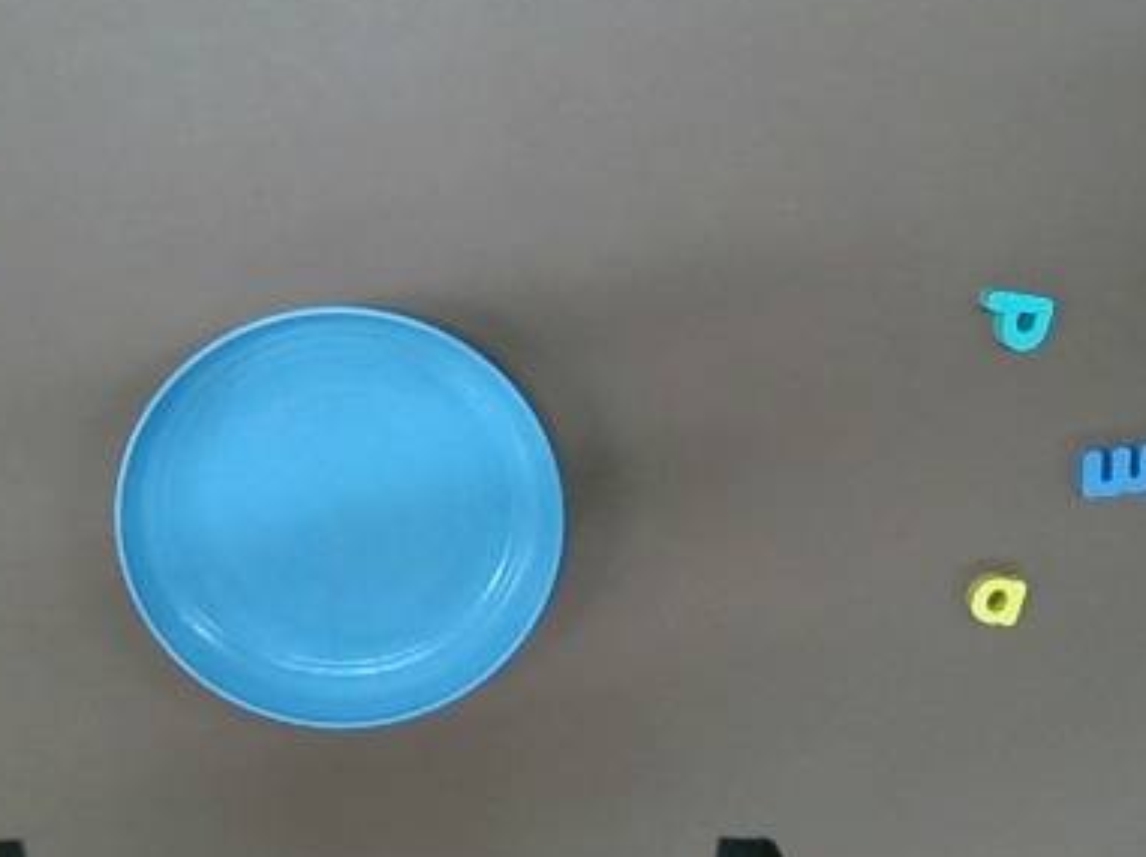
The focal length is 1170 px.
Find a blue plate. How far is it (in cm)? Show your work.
Position in the image: (341, 515)
Edges: (115, 517), (560, 517)
Span in the image = 560 − 115 = 445 px
Real span ≈ 19.7 cm
Distance = focal length × real span ÷ span in the image = 1170 × 19.7 ÷ 445 = 51.8 cm
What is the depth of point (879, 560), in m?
0.558
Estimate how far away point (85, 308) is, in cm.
51.0
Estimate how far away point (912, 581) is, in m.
0.562
